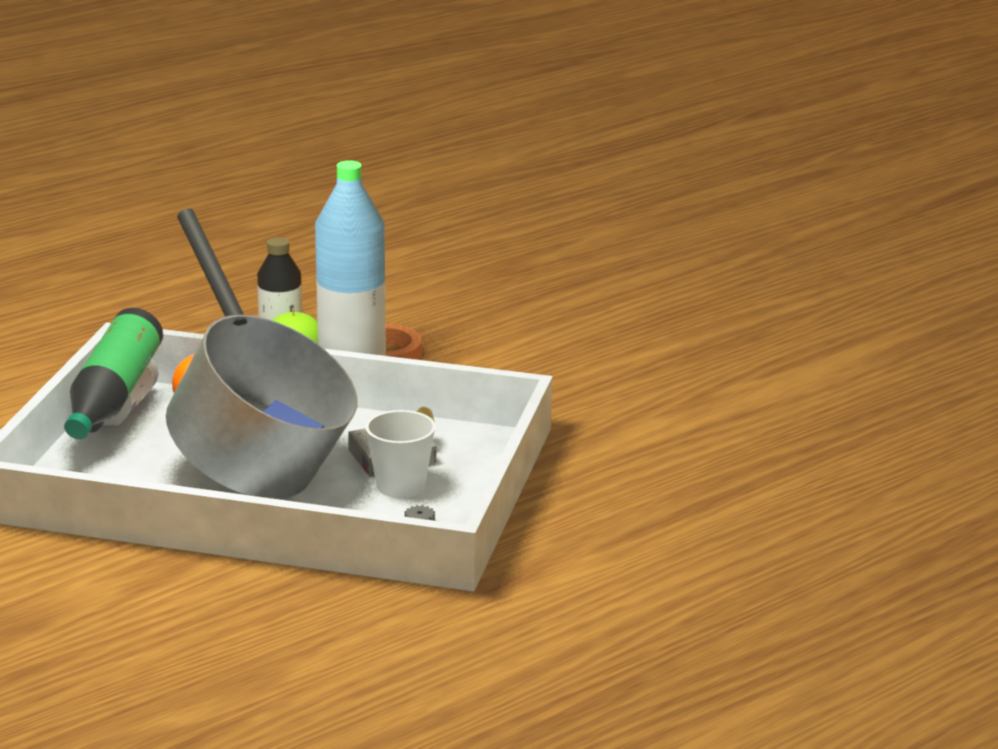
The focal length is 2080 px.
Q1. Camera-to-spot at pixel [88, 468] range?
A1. 254 cm

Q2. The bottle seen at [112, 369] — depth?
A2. 253 cm

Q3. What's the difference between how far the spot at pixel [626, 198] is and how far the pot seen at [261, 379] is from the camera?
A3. 81 cm

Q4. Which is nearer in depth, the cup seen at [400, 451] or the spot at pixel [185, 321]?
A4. the cup seen at [400, 451]

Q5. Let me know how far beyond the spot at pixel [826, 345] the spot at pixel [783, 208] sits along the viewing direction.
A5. 46 cm

